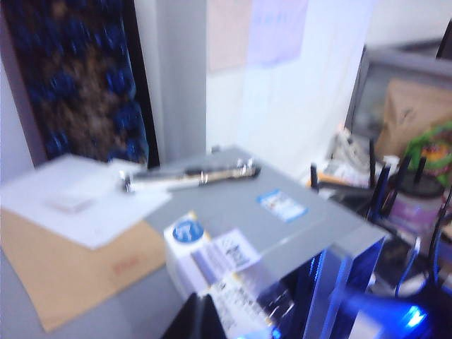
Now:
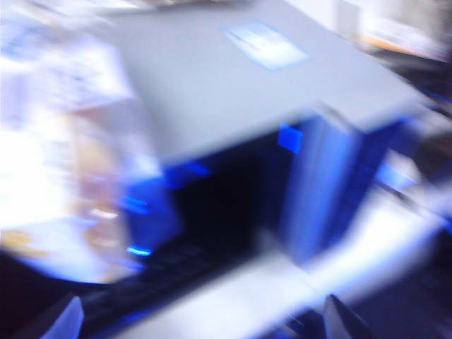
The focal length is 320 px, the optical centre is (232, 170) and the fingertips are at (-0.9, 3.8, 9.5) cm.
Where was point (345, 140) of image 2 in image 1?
[345, 264]
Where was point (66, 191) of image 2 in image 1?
[257, 314]
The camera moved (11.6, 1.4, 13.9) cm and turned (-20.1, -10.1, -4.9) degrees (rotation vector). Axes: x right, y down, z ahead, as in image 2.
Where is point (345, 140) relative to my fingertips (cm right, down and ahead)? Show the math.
Same point in image 1: (345, 264)
Lens distortion: small
Corrected for the turn = (345, 264) rotated by (20.1, 10.1, 4.9) degrees = (402, 164)
Shift in x = 402 - 345 = 57 px
Pixels from centre = 402 - 232 = 170 px
Depth = (focal length × move right - pixels from centre × move ahead) / shift = (320 × 11.6 - 170 × 13.9) / 57 = (3712 - 2363) / 57 = 1349 / 57 = 23.7 cm
Right of the camera = (x - centre x) × depth / focal length = (345 - 232) × 23.7 / 320 = 8.4 cm
Down from the camera = (y - centre y) × depth / focal length = (140 - 170) × 23.7 / 320 = -2.2 cm
Offset = (right, down, depth) - fingertips = (8.4, -2.2, 23.7) - (-0.9, 3.8, 9.5) = (9.3, -6.0, 14.2) cm
Would closing now pinch that exact spot? no
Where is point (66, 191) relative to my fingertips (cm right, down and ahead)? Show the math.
Same point in image 1: (257, 314)
Lens distortion: small
Corrected for the turn = (257, 314) rotated by (20.1, 10.1, 4.9) degrees = (304, 199)
Shift in x = 304 - 66 = 238 px
Pixels from centre = 304 - 232 = 72 px
Depth = (focal length × move right - pixels from centre × move ahead) / shift = (320 × 11.6 - 72 × 13.9) / 238 = (3712 - 1000.8) / 238 = 2711.2 / 238 = 11.4 cm
Right of the camera = (x - centre x) × depth / focal length = (66 - 232) × 11.4 / 320 = -5.9 cm
Down from the camera = (y - centre y) × depth / focal length = (191 - 170) × 11.4 / 320 = 0.7 cm
Offset = (right, down, depth) - fingertips = (-5.9, 0.7, 11.4) - (-0.9, 3.8, 9.5) = (-5.0, -3.1, 1.9) cm
Would closing now pinch that exact spot? no
